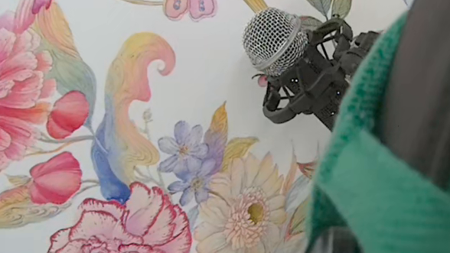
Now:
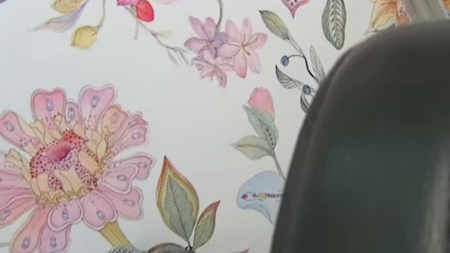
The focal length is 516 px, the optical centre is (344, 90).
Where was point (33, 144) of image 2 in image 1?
out of view
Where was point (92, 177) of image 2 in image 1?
out of view
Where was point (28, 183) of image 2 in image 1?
out of view
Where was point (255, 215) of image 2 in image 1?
out of view
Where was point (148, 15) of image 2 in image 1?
out of view
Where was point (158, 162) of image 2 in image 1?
out of view
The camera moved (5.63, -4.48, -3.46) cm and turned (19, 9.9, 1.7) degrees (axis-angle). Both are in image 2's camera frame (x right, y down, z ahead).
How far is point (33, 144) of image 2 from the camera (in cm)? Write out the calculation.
In image 1: out of view, so can't triangulate
Depth ≈ 44.9 cm
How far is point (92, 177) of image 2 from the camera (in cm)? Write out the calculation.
In image 1: out of view, so can't triangulate
Depth ≈ 47.9 cm
